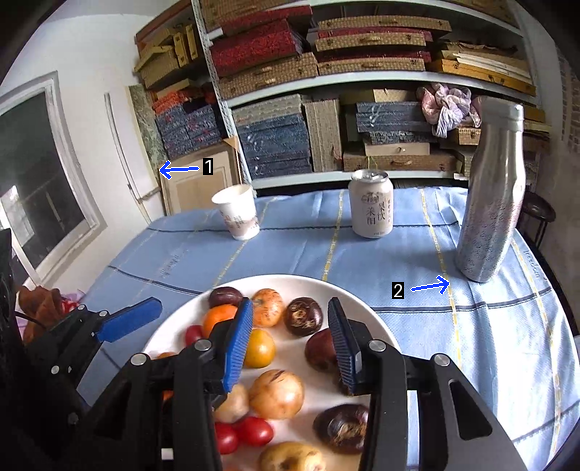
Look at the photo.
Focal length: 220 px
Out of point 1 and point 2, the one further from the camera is point 1.
